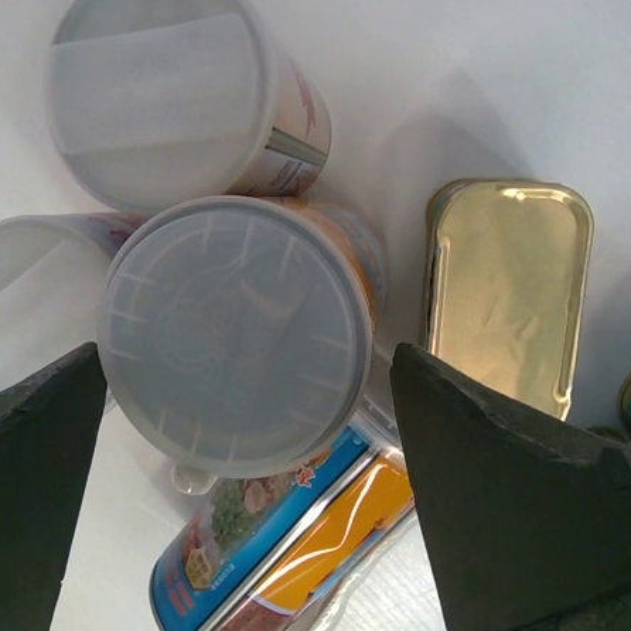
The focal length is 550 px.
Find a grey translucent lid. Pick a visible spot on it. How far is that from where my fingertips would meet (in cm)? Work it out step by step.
Where the fingertips would meet: pixel (247, 354), depth ≈ 14.9 cm
Grey translucent lid: pixel (236, 333), depth ≈ 12.6 cm
Forward = object depth − fingertip depth = 12.6 − 14.9 = -2.3 cm
Right of the fingertips ≈ -0.2 cm
Down from the fingertips ≈ -0.7 cm
Distance = √(forward² + right² + down²) = √((-2.3)² + (-0.2)² + (-0.7)²) = 2.4 cm
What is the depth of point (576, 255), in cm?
18.6
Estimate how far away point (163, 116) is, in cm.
14.4
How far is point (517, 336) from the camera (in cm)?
19.5
